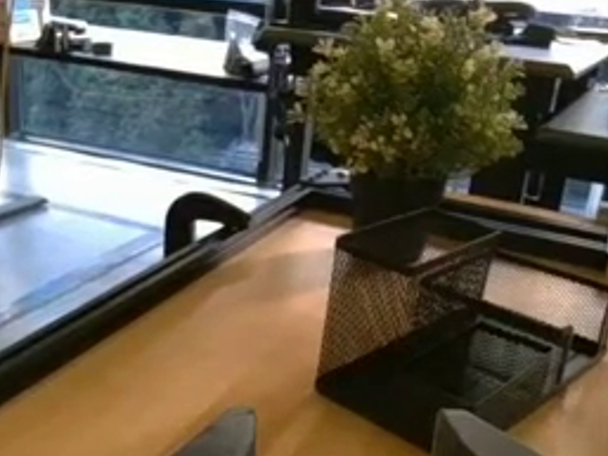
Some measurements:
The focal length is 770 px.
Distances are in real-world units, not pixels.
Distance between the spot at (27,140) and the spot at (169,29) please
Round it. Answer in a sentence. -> The Euclidean distance from the spot at (27,140) to the spot at (169,29) measures 102 centimetres.
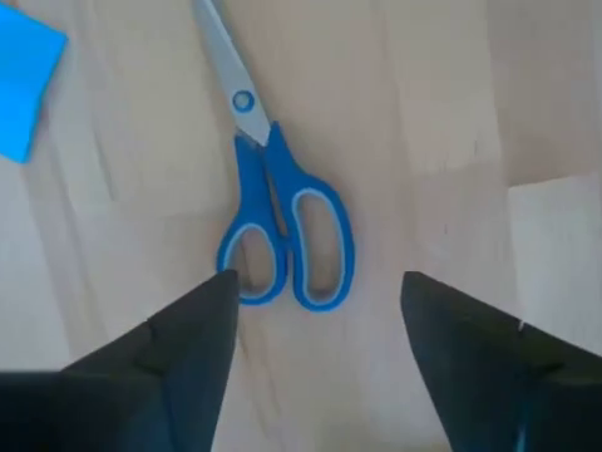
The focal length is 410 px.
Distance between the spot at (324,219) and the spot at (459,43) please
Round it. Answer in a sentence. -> The Euclidean distance from the spot at (324,219) to the spot at (459,43) measures 11 centimetres.
